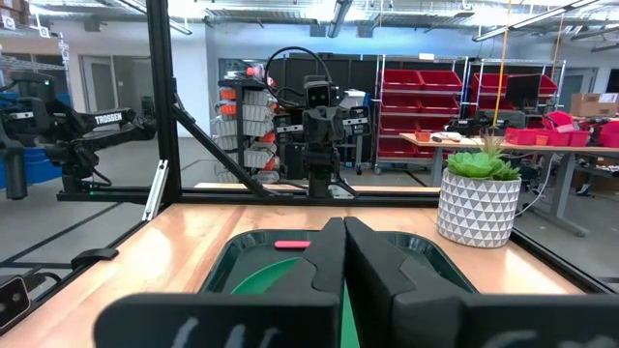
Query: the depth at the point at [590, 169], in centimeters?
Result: approximately 328.2cm
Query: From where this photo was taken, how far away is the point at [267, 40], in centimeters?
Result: approximately 524.5cm
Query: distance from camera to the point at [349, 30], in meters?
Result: approximately 5.271m
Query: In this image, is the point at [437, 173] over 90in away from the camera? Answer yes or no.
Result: yes
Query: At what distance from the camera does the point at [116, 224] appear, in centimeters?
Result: approximately 262.8cm
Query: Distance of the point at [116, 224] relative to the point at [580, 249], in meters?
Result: approximately 3.698m
